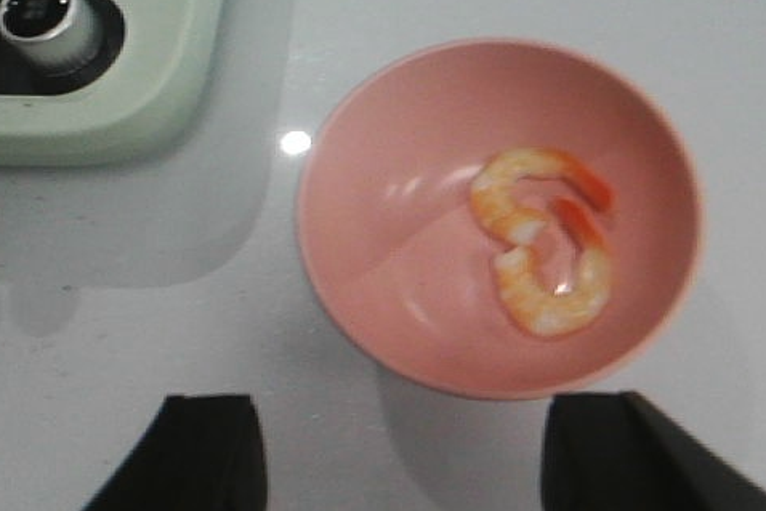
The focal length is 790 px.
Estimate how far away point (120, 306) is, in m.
0.33
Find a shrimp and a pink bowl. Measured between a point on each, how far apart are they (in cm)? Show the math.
Shrimp: at (547, 314), depth: about 29.3 cm
Pink bowl: at (398, 255), depth: about 31.4 cm
Difference in the image plane: about 5.9 cm
Depth difference = 31.4 - 29.3 = 2.1 cm
Total distance = sqrt(difference in the image plane^2 + depth difference^2) = sqrt(5.9^2 + 2.1^2) = 6.3 cm
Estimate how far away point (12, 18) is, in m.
0.30
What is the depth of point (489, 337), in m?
0.30
